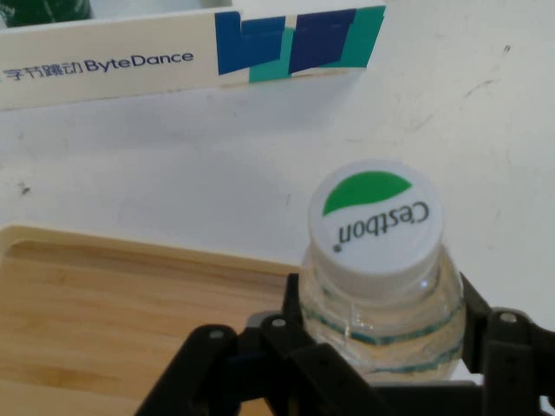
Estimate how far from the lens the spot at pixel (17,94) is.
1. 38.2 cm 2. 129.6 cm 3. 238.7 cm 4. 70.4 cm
1
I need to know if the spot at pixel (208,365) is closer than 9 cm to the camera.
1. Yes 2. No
2
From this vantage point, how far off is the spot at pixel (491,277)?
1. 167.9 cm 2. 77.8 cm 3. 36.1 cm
3
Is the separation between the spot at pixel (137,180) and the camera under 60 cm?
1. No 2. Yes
2
